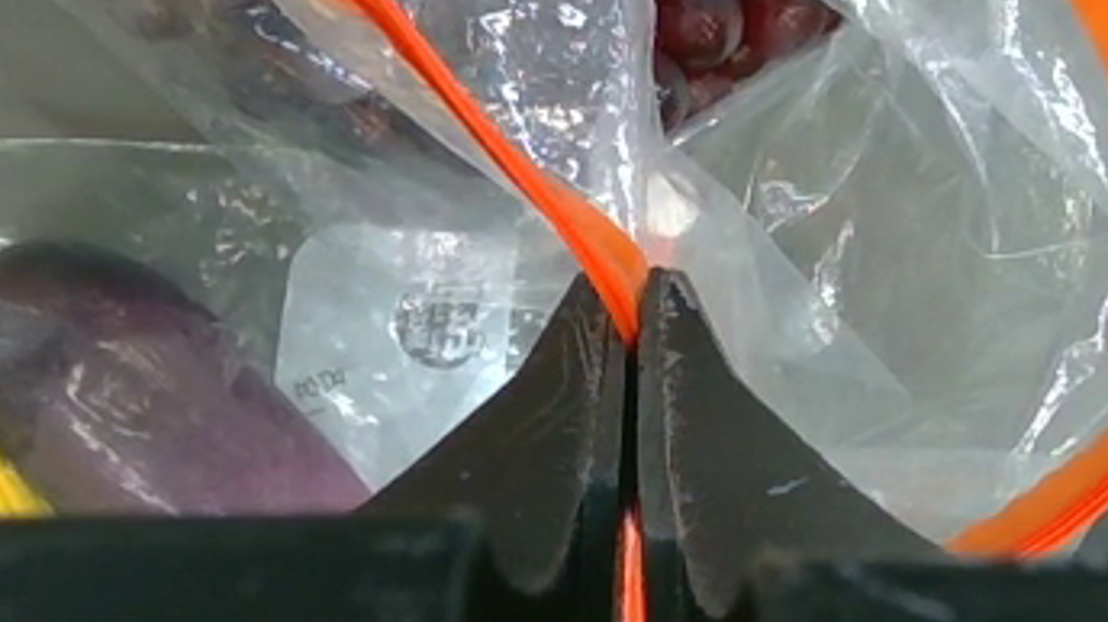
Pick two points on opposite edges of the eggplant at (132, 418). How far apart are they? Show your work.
Actual span ≈ 4.8 cm
Edges: (49, 497), (227, 329)
Span in pixels = √((227 - 49)² + (497 - 329)²) = 245 px
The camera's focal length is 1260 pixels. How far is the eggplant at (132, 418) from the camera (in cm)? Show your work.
Depth = focal length × actual span / span in pixels = 1260 × 4.8 / 245 = 24.7 cm
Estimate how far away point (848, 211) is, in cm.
28.5
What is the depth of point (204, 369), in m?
0.256
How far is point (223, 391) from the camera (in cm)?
25.7
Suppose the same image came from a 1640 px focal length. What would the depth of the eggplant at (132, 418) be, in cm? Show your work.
Depth = focal length × actual span / span in pixels = 1640 × 4.8 / 245 = 32.1 cm
